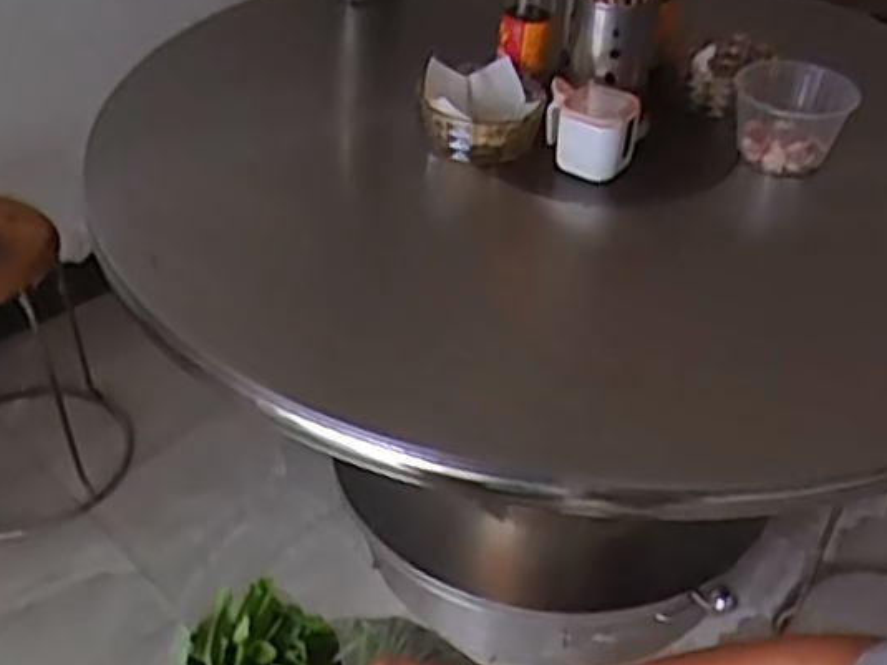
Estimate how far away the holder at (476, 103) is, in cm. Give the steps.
Edges: (420, 109), (545, 109)
Physical size ≈ 14.8 cm
Size in pixels = 545 - 420 = 125 px
Focal length ≈ 1020 px
Distance = focal length × physical size / size in pixels = 1020 × 14.8 / 125 = 120.8 cm
